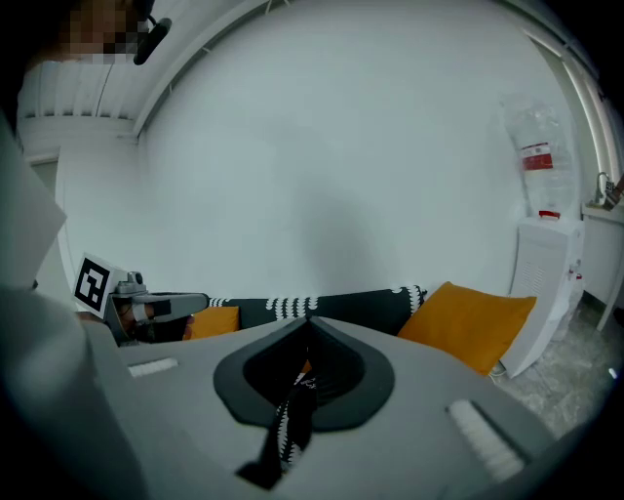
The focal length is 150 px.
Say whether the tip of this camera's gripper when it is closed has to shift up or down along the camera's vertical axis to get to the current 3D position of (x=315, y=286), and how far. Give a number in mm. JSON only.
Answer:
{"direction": "down", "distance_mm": 163}

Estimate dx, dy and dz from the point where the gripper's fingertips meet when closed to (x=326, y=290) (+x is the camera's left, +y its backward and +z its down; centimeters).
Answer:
(-9.9, -67.5, 18.1)

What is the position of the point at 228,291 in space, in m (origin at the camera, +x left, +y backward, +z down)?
(0.616, -1.025, 0.337)

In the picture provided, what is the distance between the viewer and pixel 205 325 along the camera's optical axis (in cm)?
94.9

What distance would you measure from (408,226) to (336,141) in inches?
19.89

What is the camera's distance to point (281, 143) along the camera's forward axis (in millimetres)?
665

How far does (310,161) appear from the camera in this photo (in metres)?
0.649

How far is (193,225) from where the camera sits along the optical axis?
39.18 inches

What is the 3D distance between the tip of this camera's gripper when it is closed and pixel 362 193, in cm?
63.8

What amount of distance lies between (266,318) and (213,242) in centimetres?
65.6

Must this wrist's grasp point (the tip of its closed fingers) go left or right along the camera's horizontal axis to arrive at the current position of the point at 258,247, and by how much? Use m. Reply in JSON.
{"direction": "left", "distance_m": 0.291}

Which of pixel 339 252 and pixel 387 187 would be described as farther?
pixel 339 252

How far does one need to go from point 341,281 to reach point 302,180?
1.794 ft

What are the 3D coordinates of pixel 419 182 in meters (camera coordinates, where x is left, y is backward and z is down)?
(-0.483, -0.528, -0.286)

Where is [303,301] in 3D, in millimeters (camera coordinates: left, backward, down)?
(31, -800, 302)

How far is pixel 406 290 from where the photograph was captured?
0.619m

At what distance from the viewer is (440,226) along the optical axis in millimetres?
541

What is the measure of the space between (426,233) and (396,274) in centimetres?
24.0

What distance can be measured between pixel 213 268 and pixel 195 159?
2.794 ft

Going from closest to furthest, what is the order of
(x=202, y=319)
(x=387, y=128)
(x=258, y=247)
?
(x=387, y=128)
(x=258, y=247)
(x=202, y=319)

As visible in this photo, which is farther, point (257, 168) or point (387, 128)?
point (257, 168)

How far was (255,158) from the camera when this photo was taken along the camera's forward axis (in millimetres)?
724

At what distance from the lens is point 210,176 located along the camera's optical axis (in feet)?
2.777

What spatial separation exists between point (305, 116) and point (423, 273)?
970mm

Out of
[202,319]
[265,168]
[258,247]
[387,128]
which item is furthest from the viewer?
[202,319]

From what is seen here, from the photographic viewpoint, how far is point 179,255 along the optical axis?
1.151m
